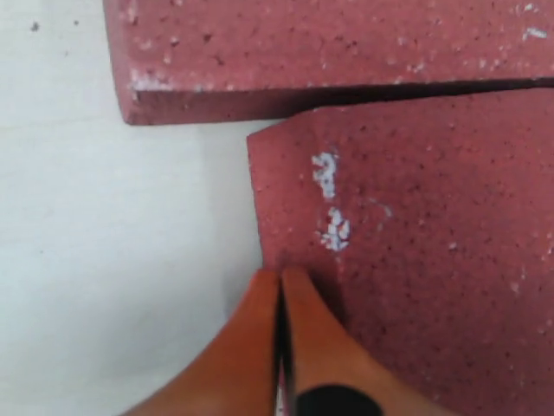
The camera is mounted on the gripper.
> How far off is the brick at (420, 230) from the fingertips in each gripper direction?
right 3.8 cm; up 2.0 cm; forward 0.4 cm
